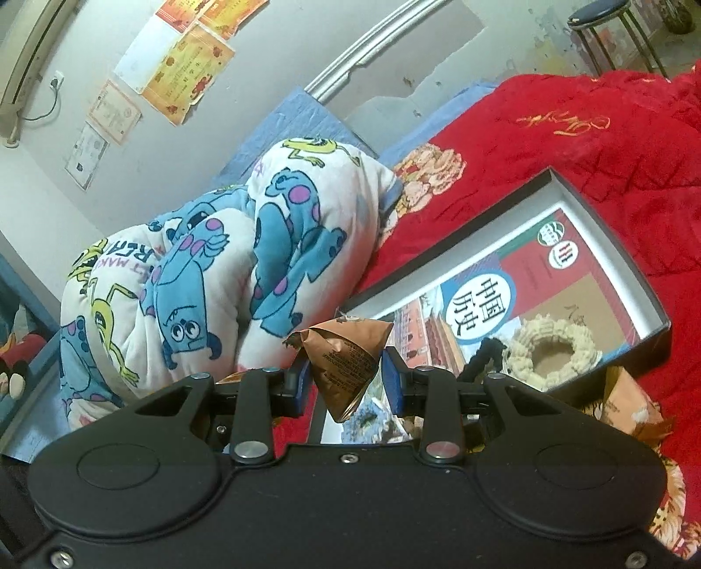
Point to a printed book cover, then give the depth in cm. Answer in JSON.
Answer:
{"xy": [526, 280], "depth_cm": 26.2}

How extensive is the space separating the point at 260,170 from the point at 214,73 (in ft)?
2.54

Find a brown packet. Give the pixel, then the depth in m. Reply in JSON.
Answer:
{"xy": [346, 363], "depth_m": 0.133}

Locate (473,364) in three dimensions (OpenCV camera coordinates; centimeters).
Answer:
(9.5, 6.8, 23.1)

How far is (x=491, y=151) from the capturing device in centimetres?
46.6

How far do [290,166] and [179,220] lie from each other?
354 mm

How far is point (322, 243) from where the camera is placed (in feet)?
1.59

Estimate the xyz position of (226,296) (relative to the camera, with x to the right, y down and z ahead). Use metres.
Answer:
(-0.200, 0.035, 0.508)

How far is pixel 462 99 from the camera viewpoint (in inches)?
32.08

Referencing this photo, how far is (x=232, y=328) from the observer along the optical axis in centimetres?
52.6

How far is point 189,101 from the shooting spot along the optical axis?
1045 millimetres

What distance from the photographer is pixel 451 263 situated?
13.99 inches

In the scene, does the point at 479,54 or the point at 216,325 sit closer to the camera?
the point at 216,325

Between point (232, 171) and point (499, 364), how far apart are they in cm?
121.5

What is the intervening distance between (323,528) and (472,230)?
0.34m

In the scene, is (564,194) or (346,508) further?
(564,194)

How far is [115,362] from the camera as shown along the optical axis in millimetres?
458

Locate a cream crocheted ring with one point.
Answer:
[554, 355]

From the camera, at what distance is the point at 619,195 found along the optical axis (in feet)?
0.71

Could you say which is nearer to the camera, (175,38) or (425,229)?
(425,229)
